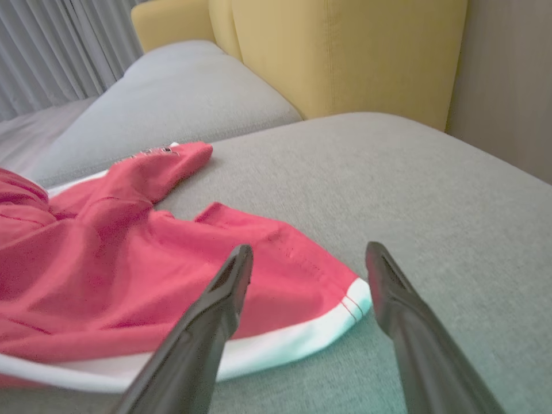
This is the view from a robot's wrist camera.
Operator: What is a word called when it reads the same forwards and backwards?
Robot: Such a word is called a palindrome.
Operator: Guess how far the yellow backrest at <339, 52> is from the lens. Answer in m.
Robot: 0.507 metres
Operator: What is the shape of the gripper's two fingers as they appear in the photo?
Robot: Long and tapering towards the tips
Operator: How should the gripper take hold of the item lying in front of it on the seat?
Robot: Pinch a fold gently and lift
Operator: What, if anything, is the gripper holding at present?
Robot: Nothing visible; the jaws are open
